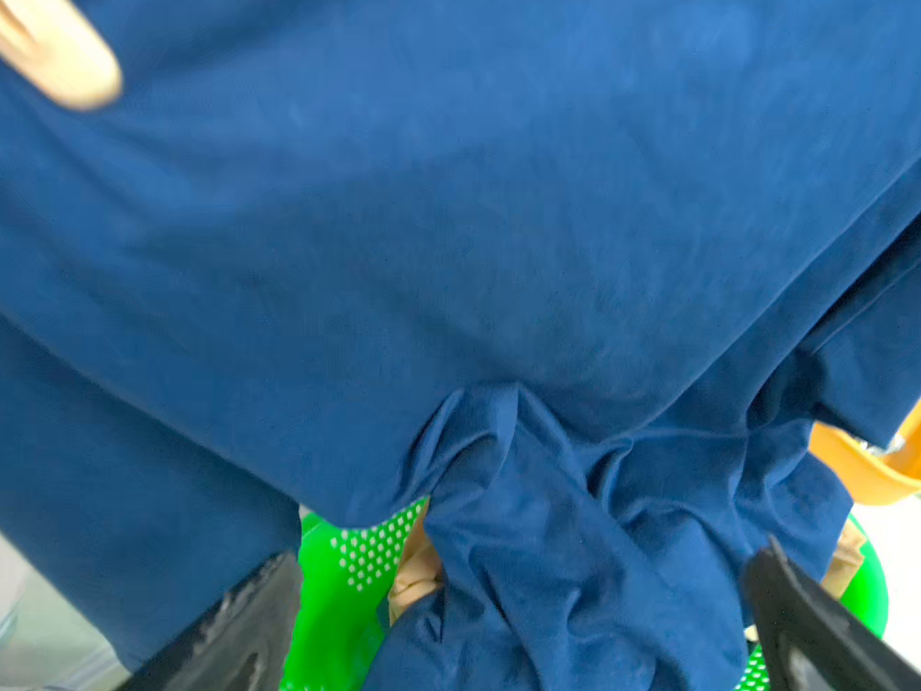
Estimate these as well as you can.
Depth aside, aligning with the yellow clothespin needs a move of 7.3 cm left and 8.7 cm up.
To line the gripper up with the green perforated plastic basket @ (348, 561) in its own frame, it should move 11.9 cm left and 18.4 cm down.
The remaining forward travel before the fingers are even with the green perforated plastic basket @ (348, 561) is 14.2 cm.
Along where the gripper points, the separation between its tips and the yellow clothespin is 2.1 cm.
